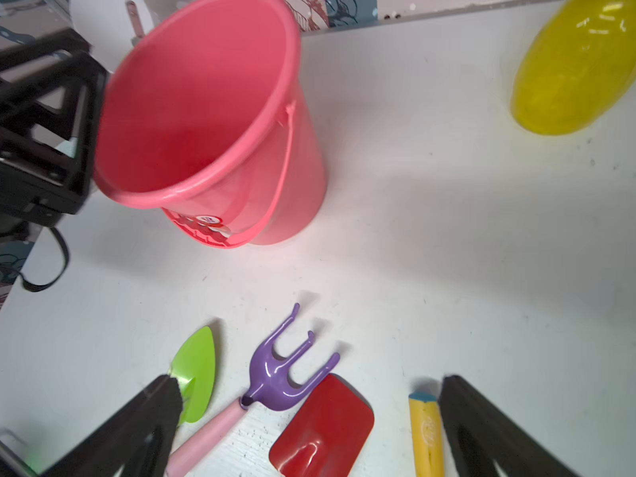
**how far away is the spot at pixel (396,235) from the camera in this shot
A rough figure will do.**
31 cm

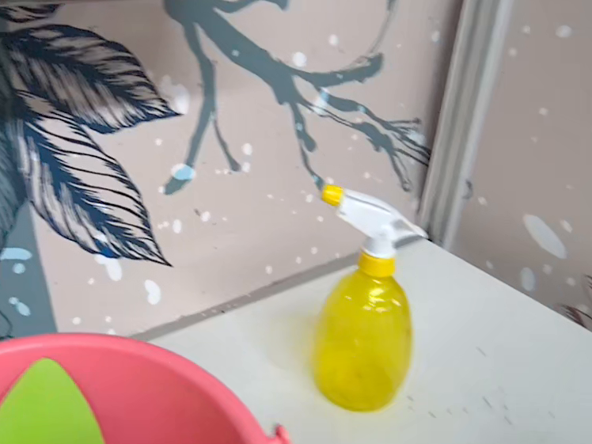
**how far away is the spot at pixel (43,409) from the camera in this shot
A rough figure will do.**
26 cm

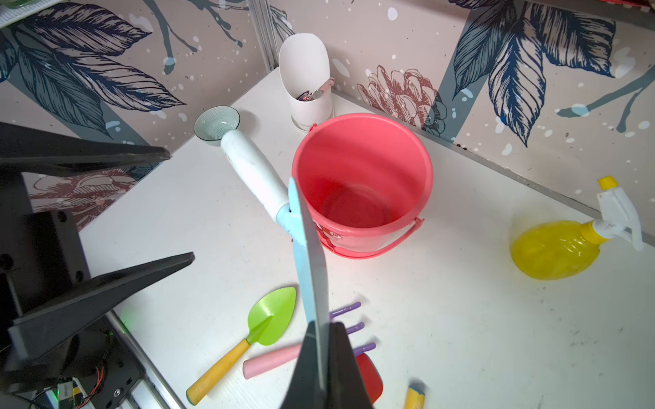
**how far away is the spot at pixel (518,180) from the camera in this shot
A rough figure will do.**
54 cm

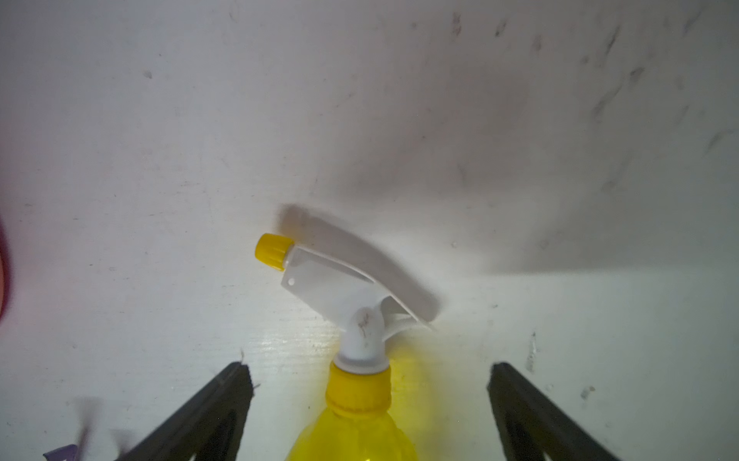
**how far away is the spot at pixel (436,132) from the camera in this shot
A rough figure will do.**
12 cm

